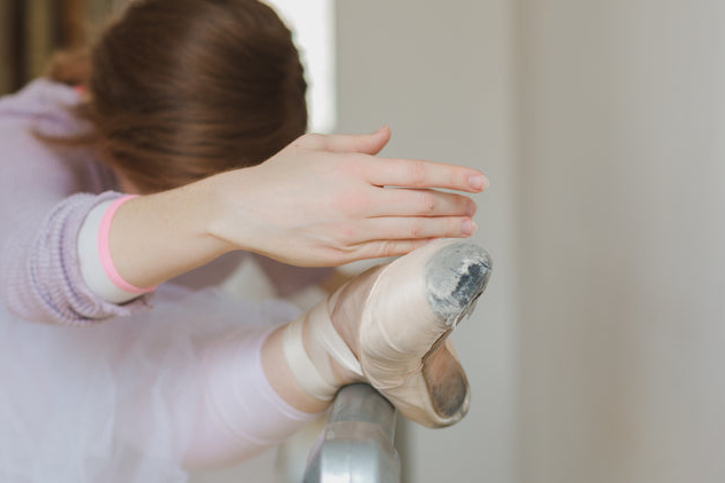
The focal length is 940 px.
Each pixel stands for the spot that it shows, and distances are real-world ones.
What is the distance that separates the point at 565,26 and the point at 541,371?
1.99ft

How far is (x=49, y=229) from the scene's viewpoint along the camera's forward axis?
2.32ft

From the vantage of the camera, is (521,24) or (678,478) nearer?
(678,478)

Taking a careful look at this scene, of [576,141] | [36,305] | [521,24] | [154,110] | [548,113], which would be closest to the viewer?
[36,305]

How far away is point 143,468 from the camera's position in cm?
83

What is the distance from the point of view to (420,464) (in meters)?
2.11

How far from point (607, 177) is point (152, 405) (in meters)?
0.55

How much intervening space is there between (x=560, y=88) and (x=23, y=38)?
14.5 ft

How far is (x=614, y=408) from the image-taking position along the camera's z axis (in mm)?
1003

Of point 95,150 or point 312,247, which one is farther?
point 95,150

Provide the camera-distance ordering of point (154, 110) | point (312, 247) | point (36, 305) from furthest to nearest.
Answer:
point (154, 110) → point (36, 305) → point (312, 247)

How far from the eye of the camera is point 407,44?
6.78 ft

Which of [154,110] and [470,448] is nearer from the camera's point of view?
[154,110]

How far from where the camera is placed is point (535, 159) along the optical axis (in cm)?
167

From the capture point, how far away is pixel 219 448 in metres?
0.82

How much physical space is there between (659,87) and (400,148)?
4.25 ft

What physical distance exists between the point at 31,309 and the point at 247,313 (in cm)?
29

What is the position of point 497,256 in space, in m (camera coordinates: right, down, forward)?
(0.30, 0.03, 2.05)

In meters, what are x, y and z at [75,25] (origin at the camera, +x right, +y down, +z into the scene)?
(-1.57, -1.18, 5.16)

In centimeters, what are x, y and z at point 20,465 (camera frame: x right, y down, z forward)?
(-30, 20, 83)

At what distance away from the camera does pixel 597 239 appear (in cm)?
111

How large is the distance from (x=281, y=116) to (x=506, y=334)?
1.24 m

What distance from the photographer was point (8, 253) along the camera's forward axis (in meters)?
0.73
